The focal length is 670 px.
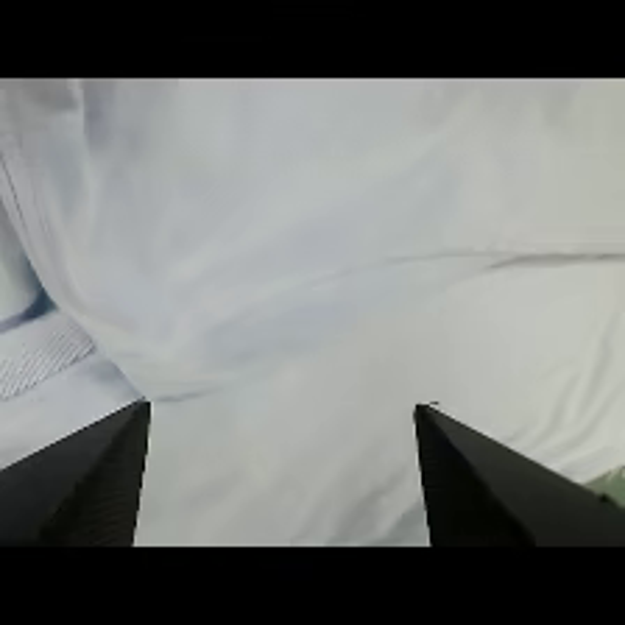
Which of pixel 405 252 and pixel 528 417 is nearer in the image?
pixel 405 252

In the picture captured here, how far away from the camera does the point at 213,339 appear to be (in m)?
0.24

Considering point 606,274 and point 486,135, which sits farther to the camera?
point 606,274

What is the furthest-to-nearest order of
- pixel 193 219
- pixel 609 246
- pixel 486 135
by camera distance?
pixel 609 246
pixel 486 135
pixel 193 219

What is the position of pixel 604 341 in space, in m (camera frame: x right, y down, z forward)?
(0.184, 0.011, 0.393)

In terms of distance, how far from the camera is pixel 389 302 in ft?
0.92

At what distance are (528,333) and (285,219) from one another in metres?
0.17

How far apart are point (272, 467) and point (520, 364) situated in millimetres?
151

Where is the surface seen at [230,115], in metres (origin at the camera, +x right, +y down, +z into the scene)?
(-0.019, -0.063, 0.204)

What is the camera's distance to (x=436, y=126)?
249 mm

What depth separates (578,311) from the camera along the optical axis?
0.36 metres

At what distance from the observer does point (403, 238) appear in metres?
0.27

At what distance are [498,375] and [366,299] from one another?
117 mm

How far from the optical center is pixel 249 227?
227 millimetres

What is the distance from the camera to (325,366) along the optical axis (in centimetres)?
27.8

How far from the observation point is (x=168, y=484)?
10.40 inches

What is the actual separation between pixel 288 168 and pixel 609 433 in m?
0.35

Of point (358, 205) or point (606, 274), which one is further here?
point (606, 274)

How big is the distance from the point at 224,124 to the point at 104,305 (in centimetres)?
6.8

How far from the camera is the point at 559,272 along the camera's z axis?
334 millimetres

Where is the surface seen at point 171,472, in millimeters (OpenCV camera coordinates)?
(-47, 59, 262)

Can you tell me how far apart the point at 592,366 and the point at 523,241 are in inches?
5.30

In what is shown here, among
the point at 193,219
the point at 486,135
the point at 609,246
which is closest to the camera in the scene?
the point at 193,219
